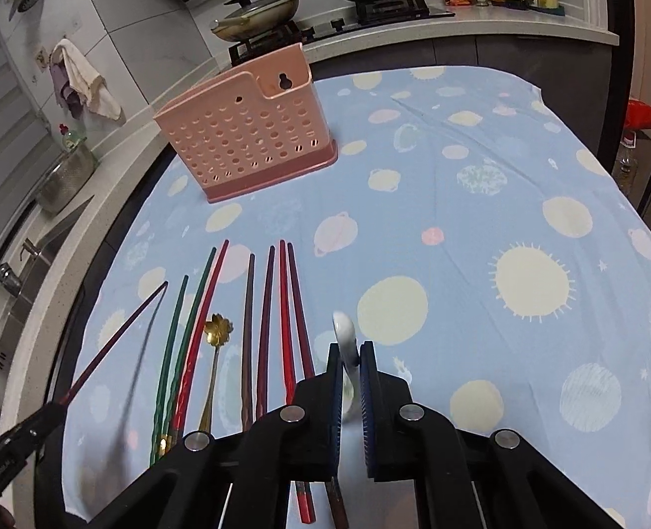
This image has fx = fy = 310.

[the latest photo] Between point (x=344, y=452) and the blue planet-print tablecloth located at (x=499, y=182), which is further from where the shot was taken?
As for the blue planet-print tablecloth located at (x=499, y=182) and point (x=344, y=452), the farther away is the blue planet-print tablecloth located at (x=499, y=182).
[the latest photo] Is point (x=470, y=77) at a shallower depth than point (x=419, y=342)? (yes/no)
No.
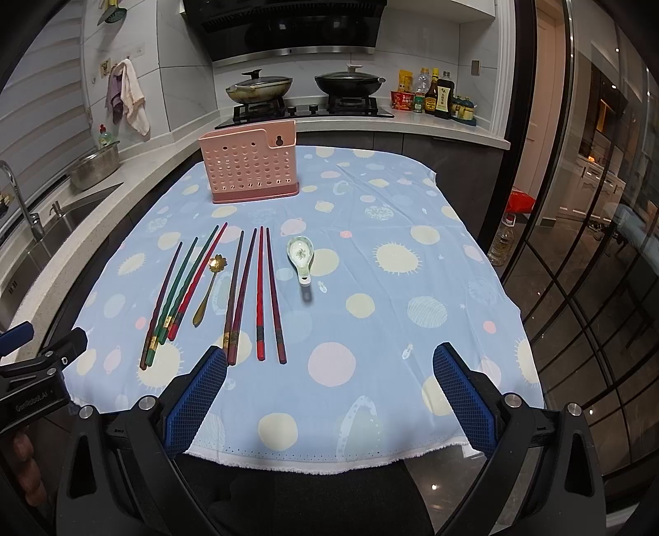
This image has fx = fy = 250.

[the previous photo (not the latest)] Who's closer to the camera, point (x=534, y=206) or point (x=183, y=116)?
When point (x=534, y=206) and point (x=183, y=116) are compared by distance to the camera, the closer is point (x=534, y=206).
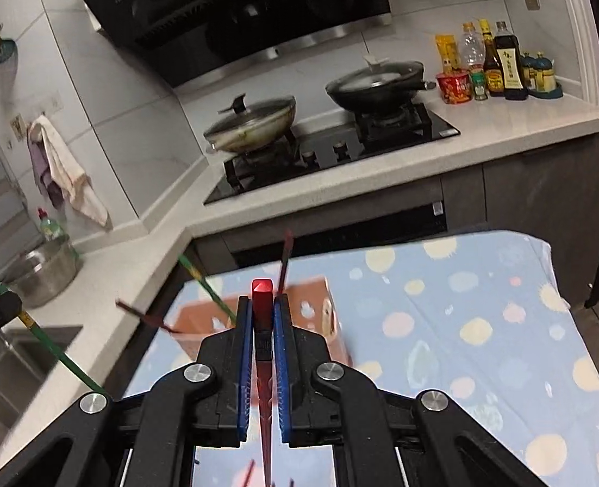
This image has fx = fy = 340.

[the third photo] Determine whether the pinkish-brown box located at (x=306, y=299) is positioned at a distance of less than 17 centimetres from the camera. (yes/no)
No.
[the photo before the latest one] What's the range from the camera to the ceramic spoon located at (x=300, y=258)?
The image puts the ceramic spoon located at (x=300, y=258) at a depth of 34.7 centimetres.
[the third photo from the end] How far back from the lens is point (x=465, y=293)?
Measured from the camera, point (x=465, y=293) is 20.1 centimetres away.
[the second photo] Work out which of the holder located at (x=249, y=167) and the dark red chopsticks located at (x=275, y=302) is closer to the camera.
Weighing the holder located at (x=249, y=167) against the dark red chopsticks located at (x=275, y=302) for camera distance, the nearer is the dark red chopsticks.
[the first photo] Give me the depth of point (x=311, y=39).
The distance from the camera to point (x=311, y=39) comes out to 71.7 centimetres.
